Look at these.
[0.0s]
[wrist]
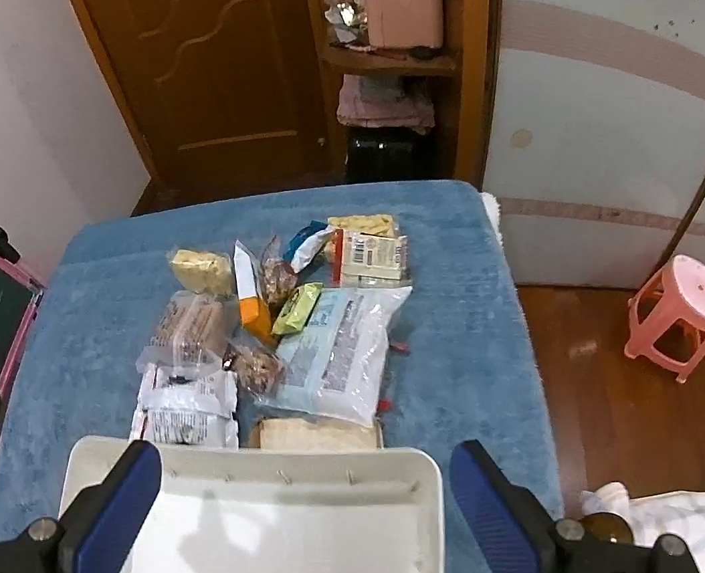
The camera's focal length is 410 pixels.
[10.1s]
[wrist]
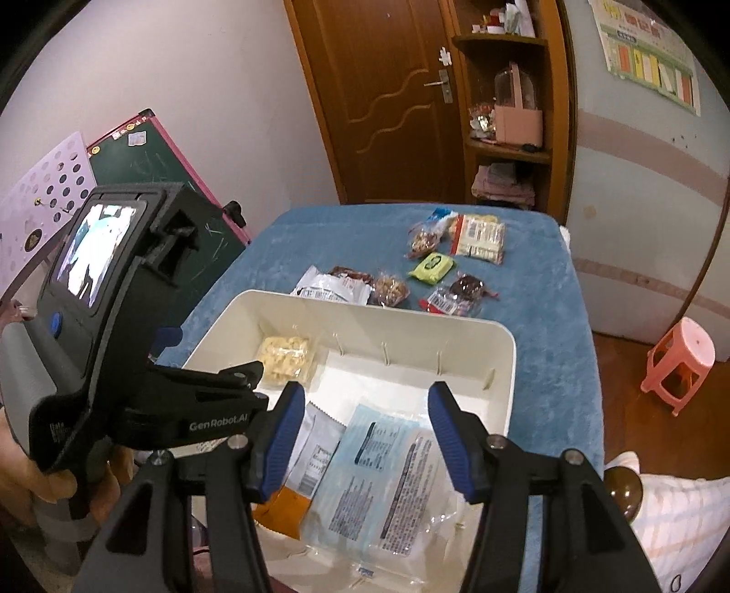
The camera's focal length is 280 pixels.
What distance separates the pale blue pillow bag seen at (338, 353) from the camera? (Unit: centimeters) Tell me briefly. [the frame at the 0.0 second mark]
It's roughly 37.0 cm from the lens.
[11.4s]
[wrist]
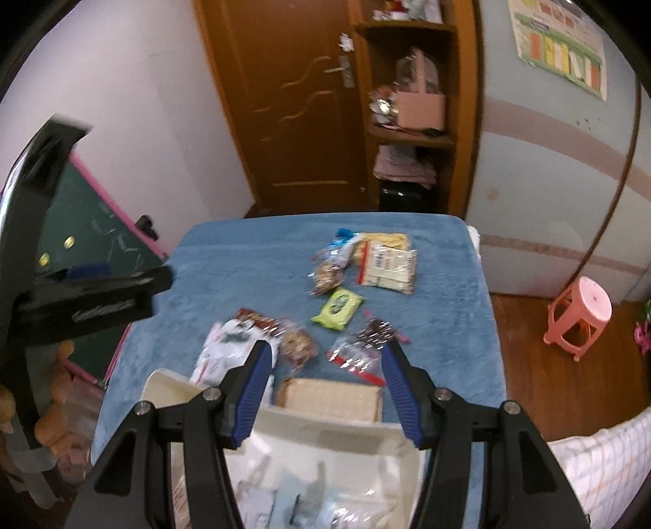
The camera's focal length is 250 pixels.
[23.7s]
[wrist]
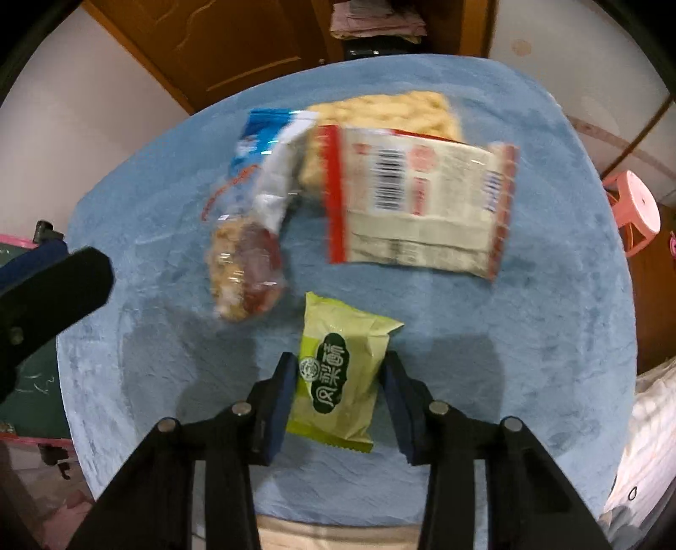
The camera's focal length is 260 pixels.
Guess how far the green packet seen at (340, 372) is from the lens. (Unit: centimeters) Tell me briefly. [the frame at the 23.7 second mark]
That's 11.0 cm.
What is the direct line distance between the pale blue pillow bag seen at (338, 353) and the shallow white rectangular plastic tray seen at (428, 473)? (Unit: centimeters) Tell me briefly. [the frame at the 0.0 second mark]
About 13.9 cm, straight-line.
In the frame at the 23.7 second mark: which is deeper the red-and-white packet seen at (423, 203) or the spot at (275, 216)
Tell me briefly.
That would be the spot at (275, 216).
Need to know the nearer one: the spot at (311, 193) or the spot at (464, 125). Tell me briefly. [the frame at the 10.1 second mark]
the spot at (464, 125)
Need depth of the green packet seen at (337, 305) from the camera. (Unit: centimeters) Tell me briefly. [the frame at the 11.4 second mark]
Approximately 35.0 cm.
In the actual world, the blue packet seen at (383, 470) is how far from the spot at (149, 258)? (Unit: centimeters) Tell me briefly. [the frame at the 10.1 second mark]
Approximately 21.6 cm.
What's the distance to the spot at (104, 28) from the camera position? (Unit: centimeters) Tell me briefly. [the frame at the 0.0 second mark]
The depth is 111.5 cm.
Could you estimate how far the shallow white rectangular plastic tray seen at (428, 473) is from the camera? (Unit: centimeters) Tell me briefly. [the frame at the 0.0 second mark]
Around 27.8 cm.
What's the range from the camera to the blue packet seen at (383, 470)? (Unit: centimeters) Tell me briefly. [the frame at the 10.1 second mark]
Maybe 20.4 cm.
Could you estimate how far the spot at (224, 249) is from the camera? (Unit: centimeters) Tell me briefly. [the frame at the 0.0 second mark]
I'd say 52.9 cm.
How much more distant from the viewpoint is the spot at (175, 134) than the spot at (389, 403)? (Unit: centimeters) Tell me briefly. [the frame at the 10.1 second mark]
Around 42.1 cm, I think.
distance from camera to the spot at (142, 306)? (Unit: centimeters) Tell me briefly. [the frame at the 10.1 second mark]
The camera is 7.5 cm from the spot at (142, 306).
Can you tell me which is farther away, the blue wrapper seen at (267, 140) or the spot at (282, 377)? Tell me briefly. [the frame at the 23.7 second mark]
That's the blue wrapper seen at (267, 140).
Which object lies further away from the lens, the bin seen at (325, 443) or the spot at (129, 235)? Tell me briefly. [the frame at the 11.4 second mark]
I'd go with the spot at (129, 235).
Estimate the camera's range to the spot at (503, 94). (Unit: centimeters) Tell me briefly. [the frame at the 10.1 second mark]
The depth is 65.1 cm.
